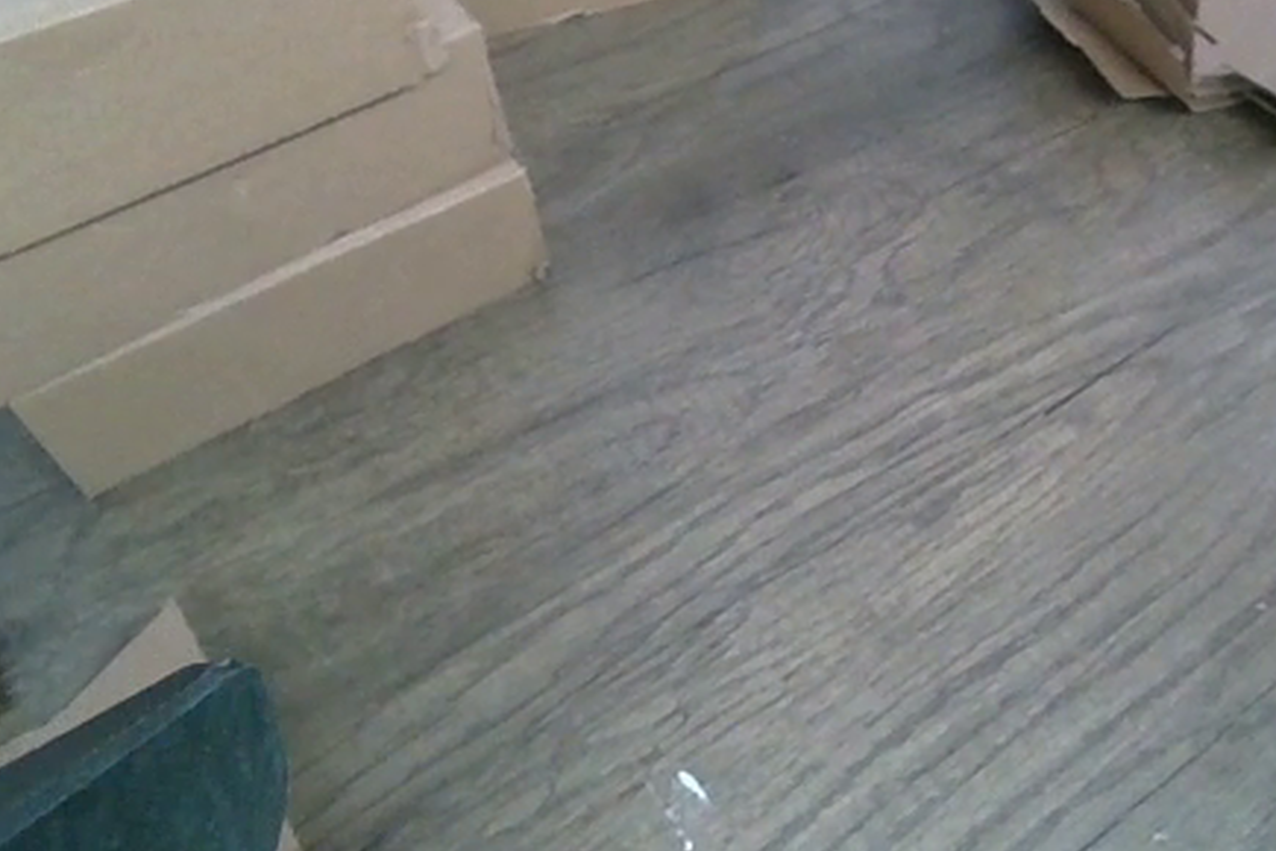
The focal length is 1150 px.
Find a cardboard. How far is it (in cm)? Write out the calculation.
Pixel: (242, 356)
Edge pixels: (49, 450), (534, 213)
Size in pixels = √((534 - 49)² + (450 - 213)²) = 540 px
Physical size ≈ 17.8 cm
Distance from the camera = focal length · physical size / size in pixels = 1150 · 17.8 / 540 = 37.9 cm
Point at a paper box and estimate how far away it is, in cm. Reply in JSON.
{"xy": [66, 300], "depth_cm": 33.5}
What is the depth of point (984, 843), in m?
0.345
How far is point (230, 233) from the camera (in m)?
0.357
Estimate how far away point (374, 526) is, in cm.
39.7
